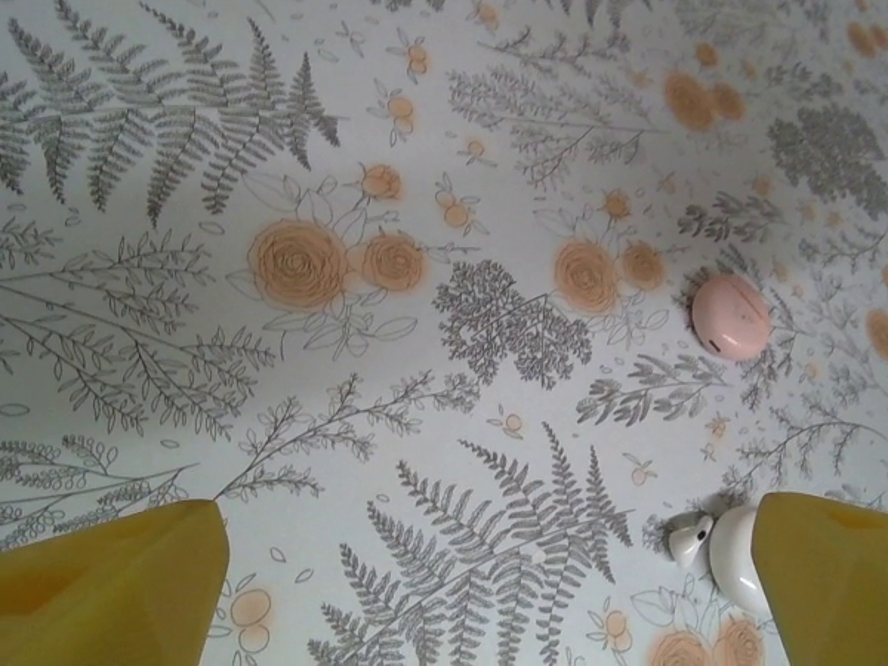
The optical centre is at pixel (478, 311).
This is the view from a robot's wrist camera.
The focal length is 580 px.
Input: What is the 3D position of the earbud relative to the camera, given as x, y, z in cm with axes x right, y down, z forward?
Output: (10.0, 10.7, 27.2)
